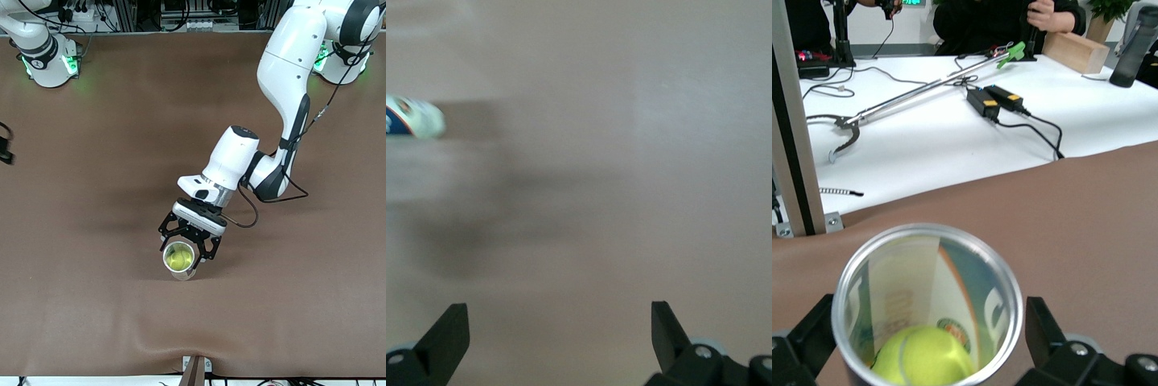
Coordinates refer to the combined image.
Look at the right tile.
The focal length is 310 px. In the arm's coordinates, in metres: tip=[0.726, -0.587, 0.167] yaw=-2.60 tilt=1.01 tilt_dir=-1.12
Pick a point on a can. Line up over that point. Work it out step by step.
Can: at (927, 278)
Going straight down, the gripper lands at: (931, 332)
Error right in the picture ≈ -0.005 m
Error up in the picture ≈ 0.018 m
Picture right, in the arm's axes = (cos(yaw), sin(yaw)) = (cos(-2.60), sin(-2.60)) = (-0.857, -0.516)
Picture up, in the arm's axes = (-sin(yaw), cos(yaw)) = (0.516, -0.857)
Move = error right × picture right + error up × picture up = -0.005 × (-0.857, -0.516) + 0.018 × (0.516, -0.857) = (0.014, -0.013) m
Target = tip + move = (0.726, -0.587) + (0.014, -0.013) = (0.740, -0.600) m
Distance to move = √(0.014² + (-0.013)²) = 0.019 m
Already lined up (within 0.02 m)? 0.019 < 0.02, so yes
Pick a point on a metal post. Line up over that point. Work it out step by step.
Metal post: at (774, 121)
Going straight down, the gripper lands at: (931, 332)
Error right in the picture ≈ -0.158 m
Error up in the picture ≈ 0.178 m
Picture right, in the arm's axes = (cos(yaw), sin(yaw)) = (cos(-2.60), sin(-2.60)) = (-0.857, -0.516)
Picture up, in the arm's axes = (-sin(yaw), cos(yaw)) = (0.516, -0.857)
Move = error right × picture right + error up × picture up = -0.158 × (-0.857, -0.516) + 0.178 × (0.516, -0.857) = (0.227, -0.071) m
Target = tip + move = (0.726, -0.587) + (0.227, -0.071) = (0.953, -0.658) m
Distance to move = √(0.227² + (-0.071)²) = 0.238 m
Already lined up (within 0.02 m)? 0.238 ≥ 0.02, so no
